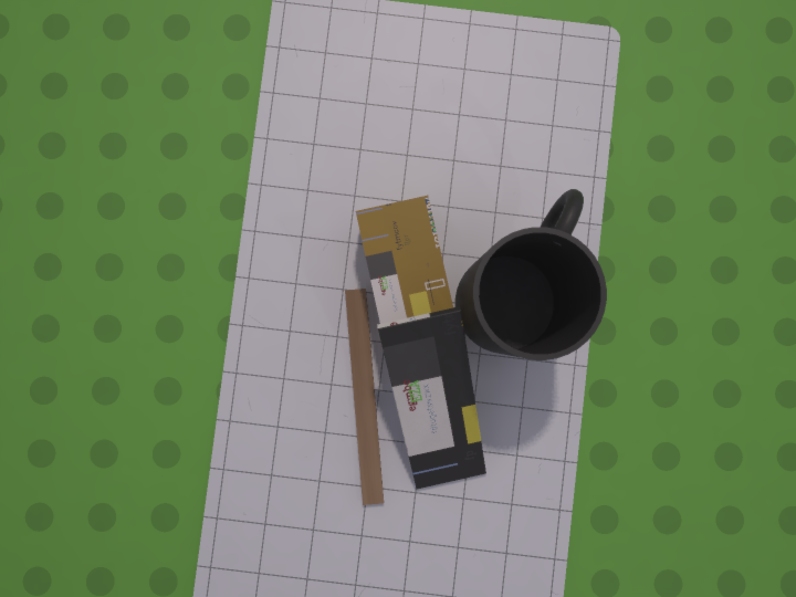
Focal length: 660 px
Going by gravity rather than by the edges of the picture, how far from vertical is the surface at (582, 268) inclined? 0°.
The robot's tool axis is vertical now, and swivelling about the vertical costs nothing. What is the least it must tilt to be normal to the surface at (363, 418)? 0°.
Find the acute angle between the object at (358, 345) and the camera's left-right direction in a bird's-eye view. 85°.
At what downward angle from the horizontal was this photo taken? 87°.
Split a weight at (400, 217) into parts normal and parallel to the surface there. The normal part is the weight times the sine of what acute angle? 90°.
